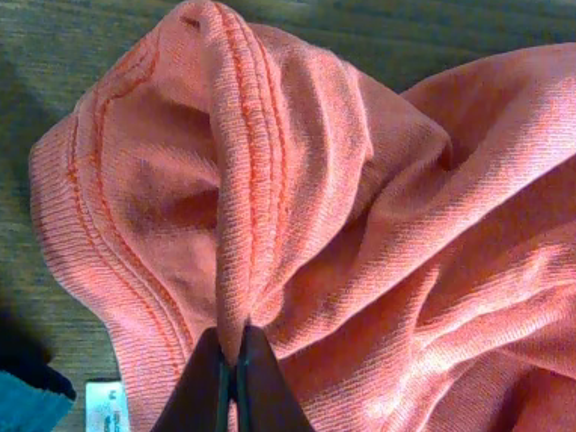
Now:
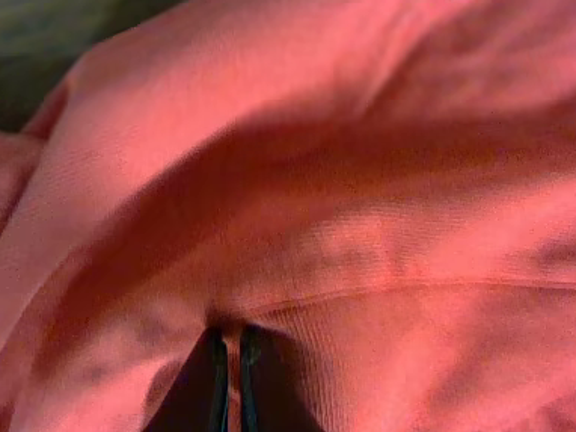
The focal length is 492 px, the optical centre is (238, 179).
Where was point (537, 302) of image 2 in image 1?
out of view
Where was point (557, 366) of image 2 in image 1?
out of view
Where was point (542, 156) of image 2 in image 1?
out of view
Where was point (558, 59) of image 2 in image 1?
out of view
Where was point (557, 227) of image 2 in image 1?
out of view
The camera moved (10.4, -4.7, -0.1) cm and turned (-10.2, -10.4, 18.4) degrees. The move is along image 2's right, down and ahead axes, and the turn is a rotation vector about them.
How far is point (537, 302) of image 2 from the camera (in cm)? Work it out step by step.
Same point in image 1: out of view, so can't triangulate
Depth ≈ 10.1 cm
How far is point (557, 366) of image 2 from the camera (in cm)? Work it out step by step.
Same point in image 1: out of view, so can't triangulate
Depth ≈ 10.1 cm
